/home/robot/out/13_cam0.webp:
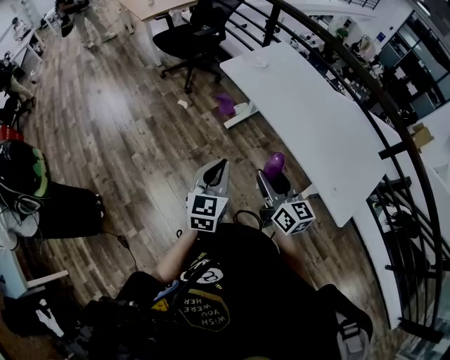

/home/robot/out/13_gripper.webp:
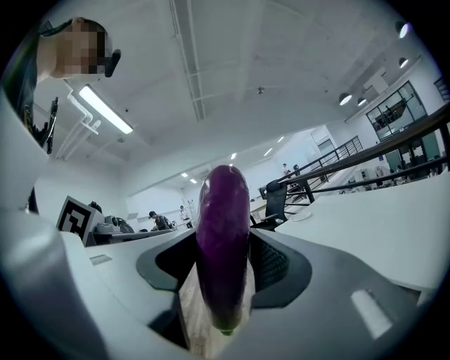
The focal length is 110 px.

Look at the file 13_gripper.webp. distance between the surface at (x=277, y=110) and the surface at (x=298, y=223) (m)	3.68
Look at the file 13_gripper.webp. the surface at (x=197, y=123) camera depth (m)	2.73
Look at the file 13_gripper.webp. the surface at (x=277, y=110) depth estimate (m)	2.94
